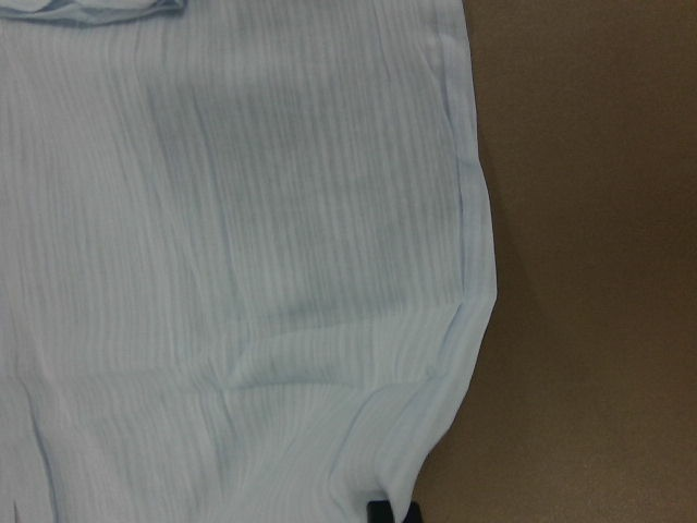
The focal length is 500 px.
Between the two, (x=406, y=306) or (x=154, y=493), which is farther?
(x=154, y=493)

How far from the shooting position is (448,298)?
23.2 centimetres

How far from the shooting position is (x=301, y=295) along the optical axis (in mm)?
244

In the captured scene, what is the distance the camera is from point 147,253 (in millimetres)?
256

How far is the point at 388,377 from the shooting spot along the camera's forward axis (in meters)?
0.24

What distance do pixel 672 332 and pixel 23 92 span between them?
0.34 m

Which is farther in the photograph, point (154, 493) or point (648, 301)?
point (154, 493)

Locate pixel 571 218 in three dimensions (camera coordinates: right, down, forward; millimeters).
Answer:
(98, -18, 223)

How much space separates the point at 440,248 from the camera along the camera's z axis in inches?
9.11

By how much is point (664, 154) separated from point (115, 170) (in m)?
0.26

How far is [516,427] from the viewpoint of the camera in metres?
0.23

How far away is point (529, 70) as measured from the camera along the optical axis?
22.3 centimetres

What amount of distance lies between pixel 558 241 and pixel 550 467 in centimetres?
10.3

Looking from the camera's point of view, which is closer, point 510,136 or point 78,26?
point 510,136

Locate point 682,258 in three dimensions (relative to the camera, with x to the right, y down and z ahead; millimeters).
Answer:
(143, 0, 216)

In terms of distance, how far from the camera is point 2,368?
270 millimetres

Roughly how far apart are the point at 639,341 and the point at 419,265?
0.10m

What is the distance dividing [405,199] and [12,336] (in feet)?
0.72

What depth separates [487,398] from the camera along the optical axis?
23.3 cm

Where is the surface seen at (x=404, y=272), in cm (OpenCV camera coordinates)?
(2.6, 0.6, 23.5)

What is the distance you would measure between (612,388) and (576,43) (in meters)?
0.15
